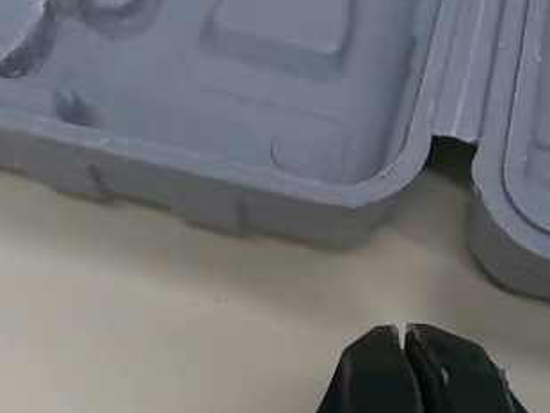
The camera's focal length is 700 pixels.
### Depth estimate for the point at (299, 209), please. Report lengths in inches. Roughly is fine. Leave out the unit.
4

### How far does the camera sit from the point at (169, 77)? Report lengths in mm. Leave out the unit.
143

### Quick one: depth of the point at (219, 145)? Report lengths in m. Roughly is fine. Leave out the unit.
0.13

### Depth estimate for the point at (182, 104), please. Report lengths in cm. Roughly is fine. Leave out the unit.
14

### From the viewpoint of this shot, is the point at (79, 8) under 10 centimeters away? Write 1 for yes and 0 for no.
0

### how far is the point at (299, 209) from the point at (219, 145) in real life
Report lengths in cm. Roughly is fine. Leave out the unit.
3

